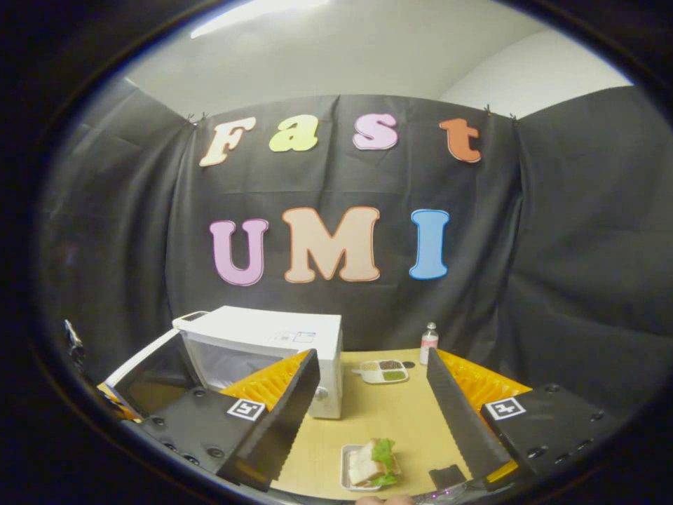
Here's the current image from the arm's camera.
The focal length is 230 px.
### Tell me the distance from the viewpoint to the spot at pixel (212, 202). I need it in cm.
86.3 cm

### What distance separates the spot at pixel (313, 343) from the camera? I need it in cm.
46.0 cm

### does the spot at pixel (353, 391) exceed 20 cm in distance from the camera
yes

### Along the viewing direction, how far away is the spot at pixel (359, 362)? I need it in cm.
73.5 cm

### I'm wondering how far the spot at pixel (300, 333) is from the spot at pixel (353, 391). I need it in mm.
283 mm

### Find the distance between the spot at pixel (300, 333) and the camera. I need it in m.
0.515 m

